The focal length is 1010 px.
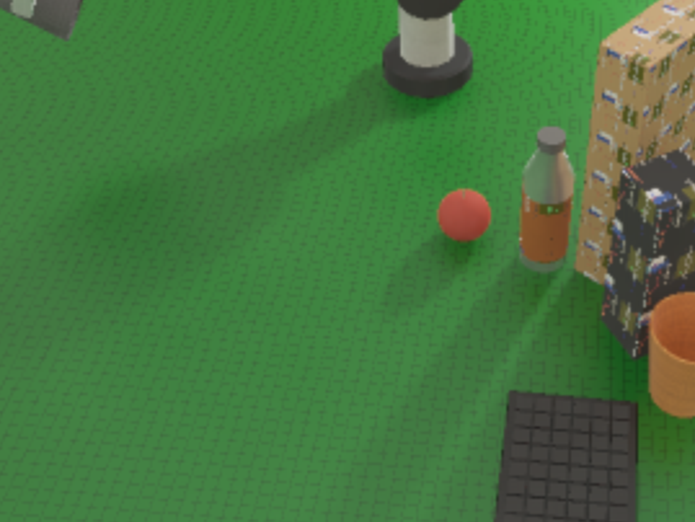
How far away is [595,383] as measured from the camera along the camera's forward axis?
1.017m

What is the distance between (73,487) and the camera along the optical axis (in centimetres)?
99.7

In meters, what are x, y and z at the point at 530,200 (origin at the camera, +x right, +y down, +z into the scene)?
(0.196, -0.065, 1.063)

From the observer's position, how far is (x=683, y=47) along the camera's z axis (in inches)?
35.80

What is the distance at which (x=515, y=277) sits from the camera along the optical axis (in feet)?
3.703

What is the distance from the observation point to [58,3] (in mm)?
1228

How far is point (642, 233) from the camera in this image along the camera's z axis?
924 millimetres

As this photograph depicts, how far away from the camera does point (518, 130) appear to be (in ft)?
4.290

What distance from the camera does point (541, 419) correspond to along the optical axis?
973 mm

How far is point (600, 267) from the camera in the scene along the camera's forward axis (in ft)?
3.582

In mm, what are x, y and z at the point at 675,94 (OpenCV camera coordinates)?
(318, -162, 949)
